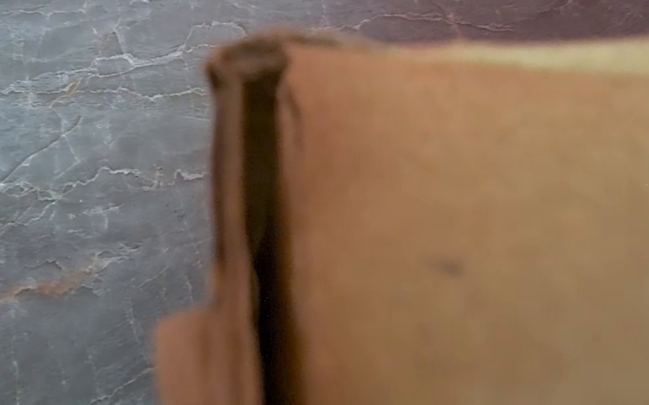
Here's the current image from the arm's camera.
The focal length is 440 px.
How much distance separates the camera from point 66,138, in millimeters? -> Around 191 millimeters.
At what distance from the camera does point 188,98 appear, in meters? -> Around 0.205 meters.
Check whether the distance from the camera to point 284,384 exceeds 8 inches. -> No.
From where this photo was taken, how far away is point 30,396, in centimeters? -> Around 16.1 centimeters.
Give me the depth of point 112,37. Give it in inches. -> Around 8.3 inches.
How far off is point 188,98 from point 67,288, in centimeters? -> Around 9.4 centimeters.
